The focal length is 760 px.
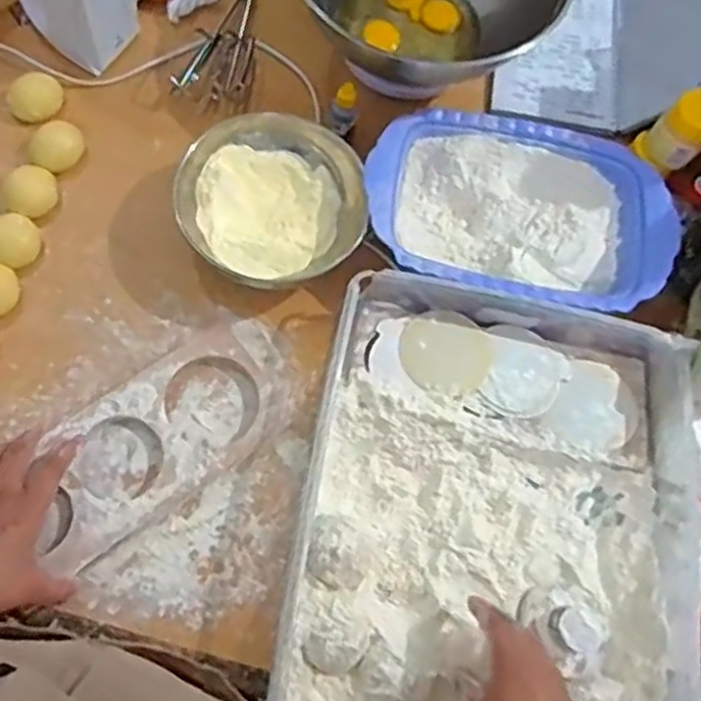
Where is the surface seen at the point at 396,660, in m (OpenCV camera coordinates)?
(0.030, 0.217, 0.566)

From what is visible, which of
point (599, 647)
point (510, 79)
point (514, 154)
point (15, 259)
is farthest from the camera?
point (510, 79)

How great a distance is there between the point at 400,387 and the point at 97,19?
449 mm

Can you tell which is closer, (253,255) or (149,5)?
(253,255)

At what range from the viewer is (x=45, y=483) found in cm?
55.0

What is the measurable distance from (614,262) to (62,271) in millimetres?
502

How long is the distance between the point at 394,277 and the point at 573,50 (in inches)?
15.25

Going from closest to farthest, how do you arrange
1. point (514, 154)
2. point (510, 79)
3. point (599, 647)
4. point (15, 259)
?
point (599, 647)
point (15, 259)
point (514, 154)
point (510, 79)

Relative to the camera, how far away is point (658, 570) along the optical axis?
628mm

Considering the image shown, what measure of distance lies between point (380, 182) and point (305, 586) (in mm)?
342

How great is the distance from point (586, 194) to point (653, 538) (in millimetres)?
303

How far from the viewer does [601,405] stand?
0.667 metres

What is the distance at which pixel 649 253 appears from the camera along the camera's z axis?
0.684m

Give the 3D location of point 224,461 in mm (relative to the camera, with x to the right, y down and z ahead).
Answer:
(-104, 90, 625)

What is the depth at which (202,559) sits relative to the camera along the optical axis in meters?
0.606

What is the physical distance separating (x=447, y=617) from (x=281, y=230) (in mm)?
346

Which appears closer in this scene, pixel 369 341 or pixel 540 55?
pixel 369 341

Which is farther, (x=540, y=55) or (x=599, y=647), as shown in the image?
(x=540, y=55)

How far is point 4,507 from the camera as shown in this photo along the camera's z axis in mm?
527

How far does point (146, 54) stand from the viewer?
2.470 feet

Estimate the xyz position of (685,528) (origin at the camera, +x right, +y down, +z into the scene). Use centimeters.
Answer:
(25.3, 13.3, 62.6)

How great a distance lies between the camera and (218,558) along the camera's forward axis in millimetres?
609

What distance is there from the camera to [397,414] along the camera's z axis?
633mm
